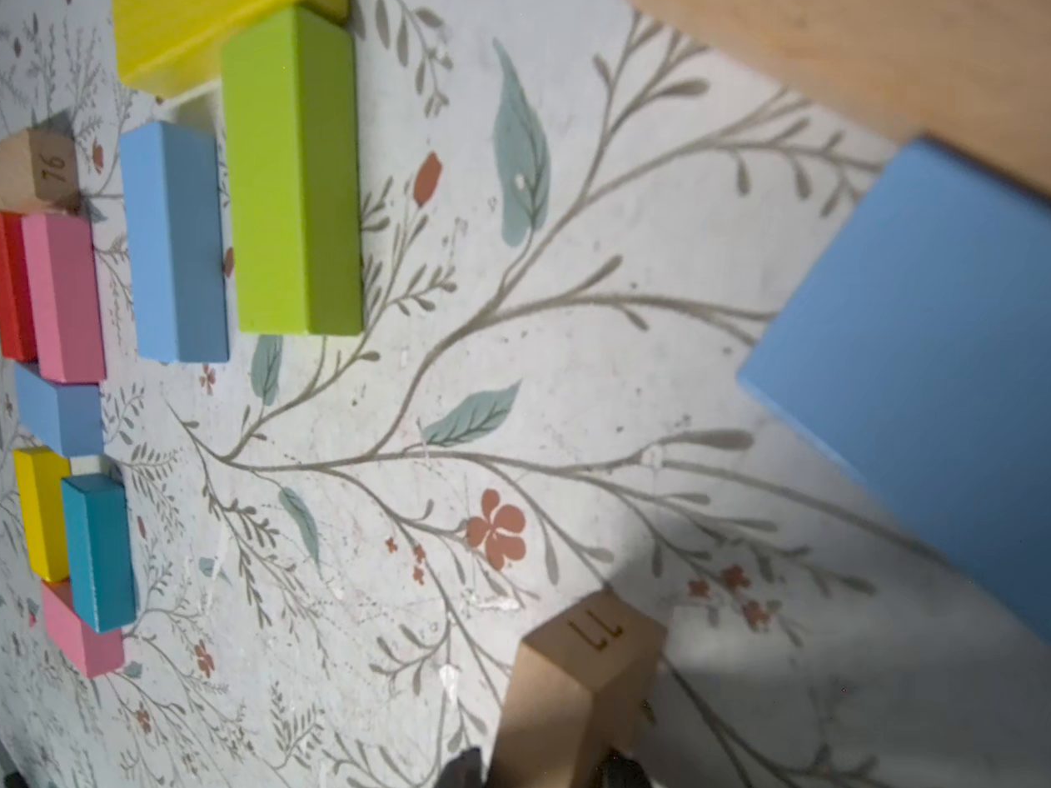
The green block located at 287,60: which way does the yellow rectangular wooden block located at 43,470 have to move to get there, right or left? right
Horizontal position check: is the green block located at 287,60 right or left of the pink block located at 60,258 in the image? right
Relative to the photo, should the green block located at 287,60 be pushed down or up so it arrives at the yellow rectangular wooden block located at 43,470? down
depth check: moving the pink block located at 60,258 to the green block located at 287,60, does it go closer to the camera or farther from it? closer
Does the pink block located at 60,258 span less than 0.05 metres in width? yep
When the yellow rectangular wooden block located at 43,470 is moved to the pink block located at 60,258, is the motion up or down in the image? up
To get to the yellow rectangular wooden block located at 43,470, which way along the depth axis does the green block located at 287,60 move, closer to the camera or farther from it? farther
